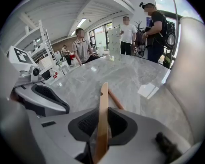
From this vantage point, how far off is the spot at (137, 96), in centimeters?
12.1cm.

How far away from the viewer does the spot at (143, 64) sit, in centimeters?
25.5cm.

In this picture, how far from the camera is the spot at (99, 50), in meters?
4.038m.

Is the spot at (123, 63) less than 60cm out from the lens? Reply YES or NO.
YES.

